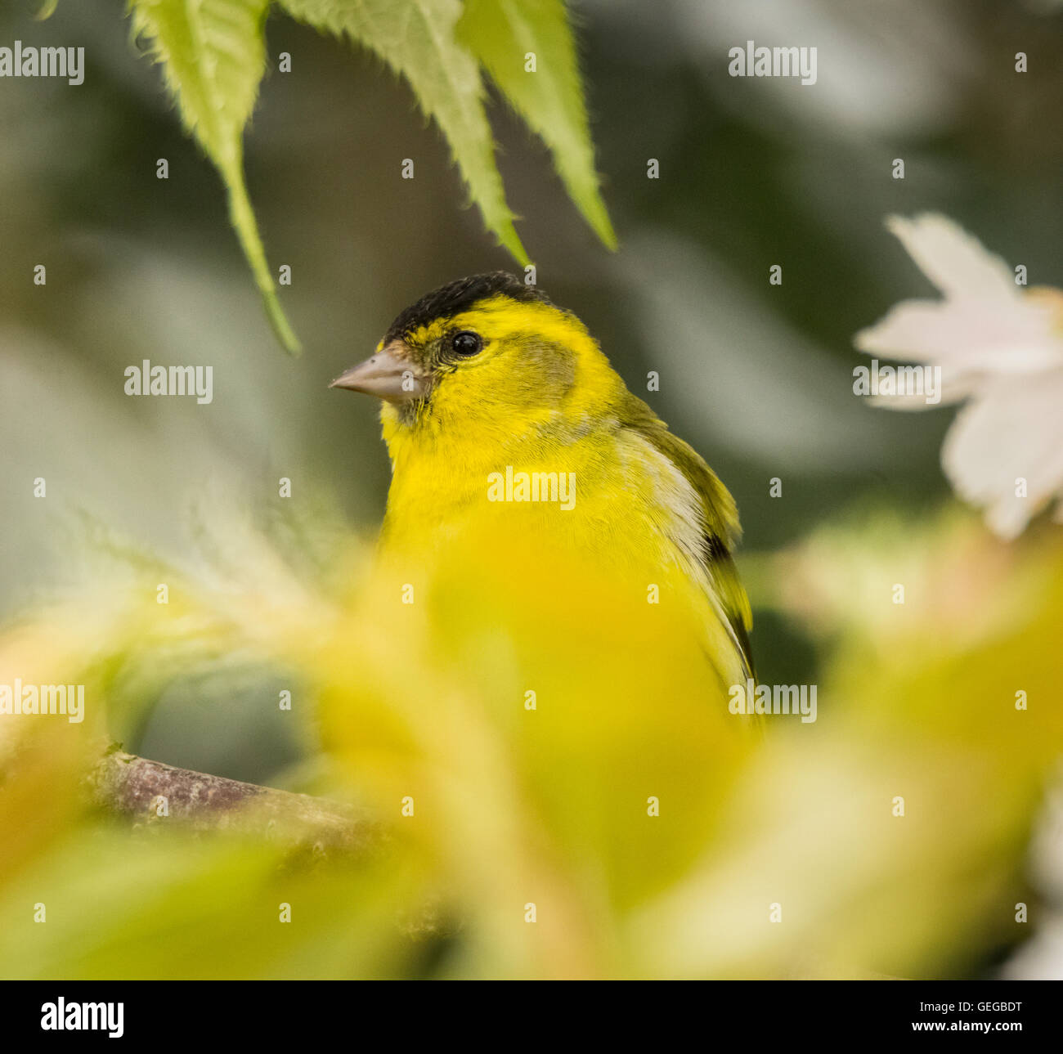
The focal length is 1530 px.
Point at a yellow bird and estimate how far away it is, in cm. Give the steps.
Pixel: (545, 457)
Endpoints: (386, 336), (750, 616)
Size in the image = √((750 − 386)² + (616 − 336)²) = 459 px
Real size ≈ 5.1 cm
Distance = focal length × real size ÷ size in the image = 1530 × 5.1 ÷ 459 = 17.0 cm
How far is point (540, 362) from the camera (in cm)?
18.1
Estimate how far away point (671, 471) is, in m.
0.170
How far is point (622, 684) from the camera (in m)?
0.096
